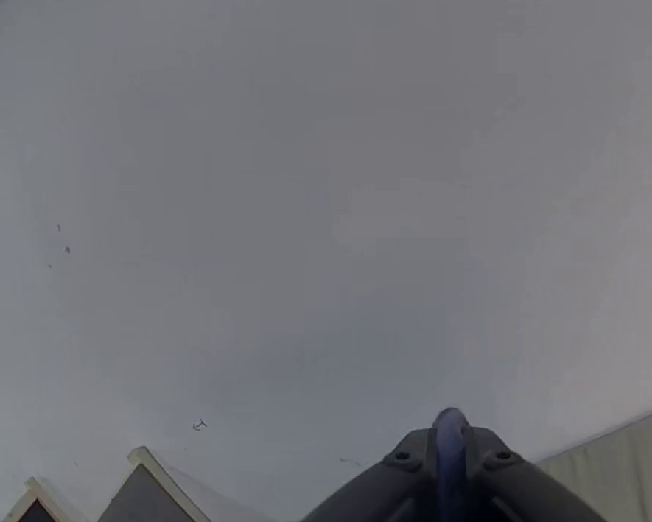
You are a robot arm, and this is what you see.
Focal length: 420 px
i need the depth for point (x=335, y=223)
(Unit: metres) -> 0.783 metres.
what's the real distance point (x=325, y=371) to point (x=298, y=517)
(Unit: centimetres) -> 53.8 centimetres.
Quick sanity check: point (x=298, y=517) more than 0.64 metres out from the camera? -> Yes.
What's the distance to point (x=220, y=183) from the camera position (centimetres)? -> 81.6 centimetres.
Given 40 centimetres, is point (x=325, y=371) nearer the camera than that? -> No.
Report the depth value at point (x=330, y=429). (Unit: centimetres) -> 93.9 centimetres.
